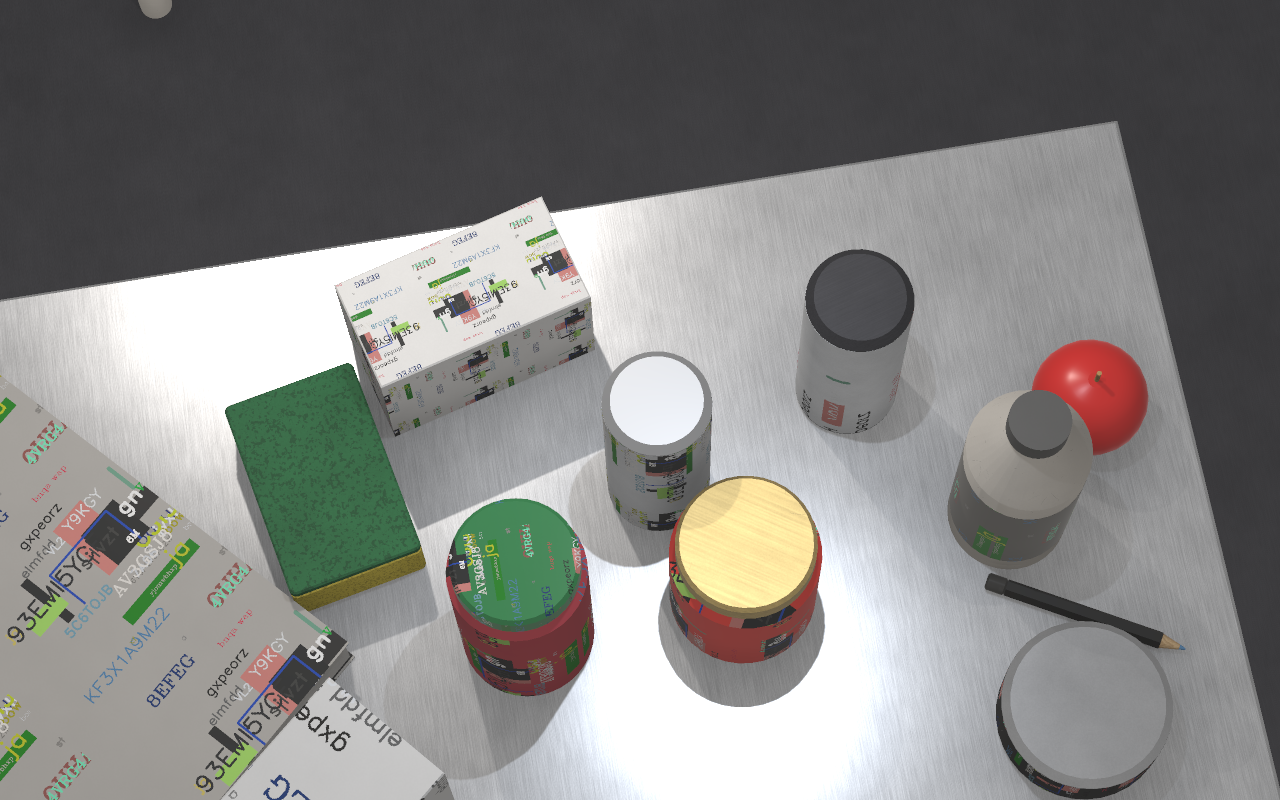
Next: the point at x=467, y=219 or the box near x=468, y=316, which is closer to the camera?
The box near x=468, y=316.
What is the depth value of the bottle near x=1019, y=478?
Roughly 1.4 metres.
what is distance of the jar near x=521, y=596 to the camera
Roughly 1.4 metres.
Estimate the distance that separates the box near x=468, y=316 and the jar near x=521, y=596.
Roughly 0.2 metres.
Find the distance between the point at x=537, y=379 and the camera.
Roughly 1.5 metres.
Who is nearer to the camera, the point at x=1046, y=719 or the point at x=451, y=59?
The point at x=1046, y=719.
Could you estimate how far the point at x=411, y=769 is from the camera?
Roughly 1.3 metres.
